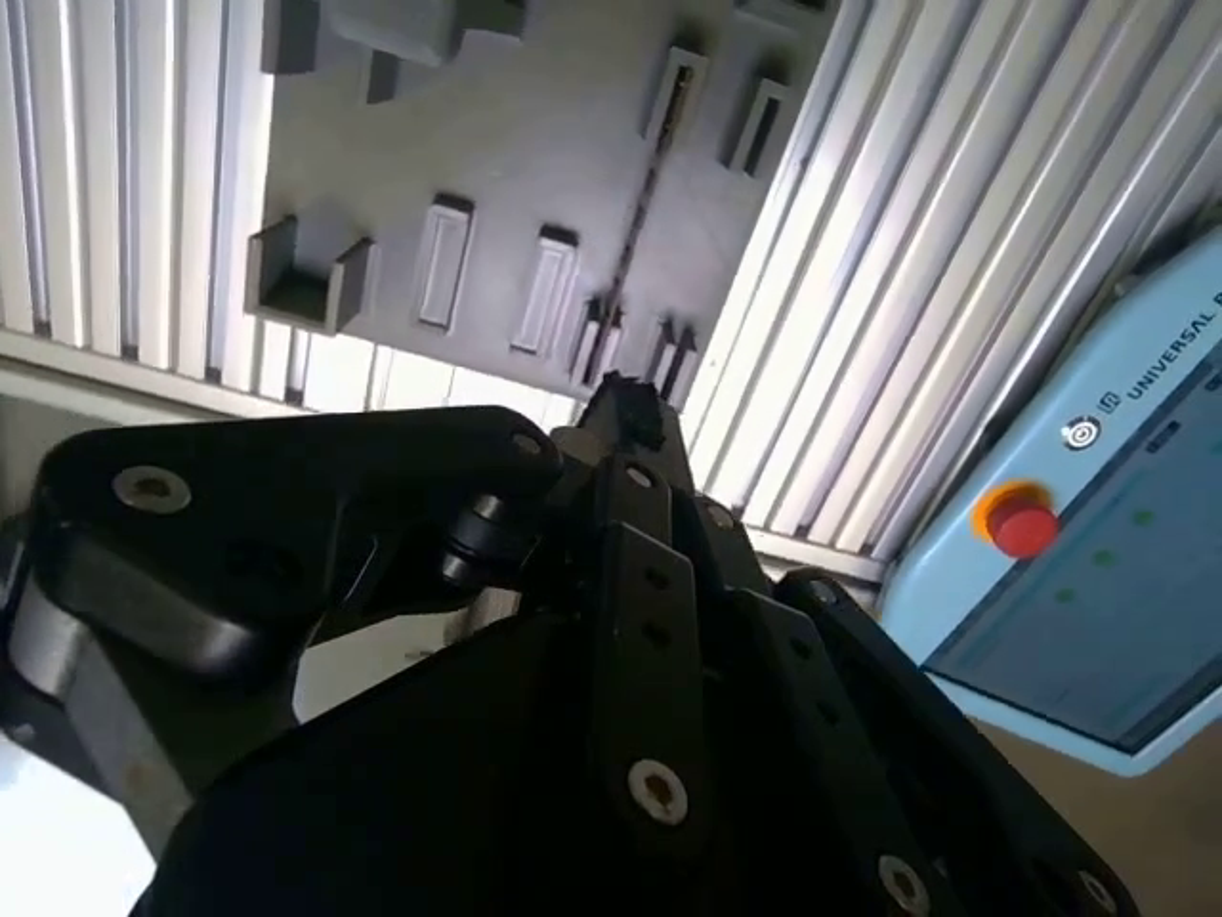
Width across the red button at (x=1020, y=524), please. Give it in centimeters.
approx. 3.0 cm
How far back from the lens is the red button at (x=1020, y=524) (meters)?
approx. 0.353 m
